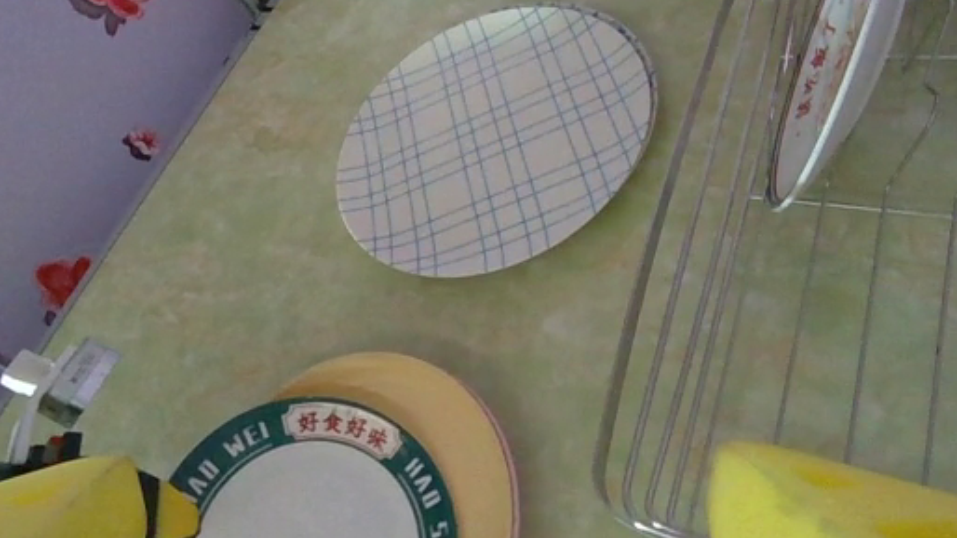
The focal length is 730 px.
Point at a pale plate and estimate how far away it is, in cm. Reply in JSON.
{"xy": [511, 125], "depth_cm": 55.5}
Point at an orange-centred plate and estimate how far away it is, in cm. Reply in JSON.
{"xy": [425, 399], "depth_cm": 45.6}
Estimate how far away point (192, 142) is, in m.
0.769
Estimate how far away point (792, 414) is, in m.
0.379
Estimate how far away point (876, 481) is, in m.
0.078
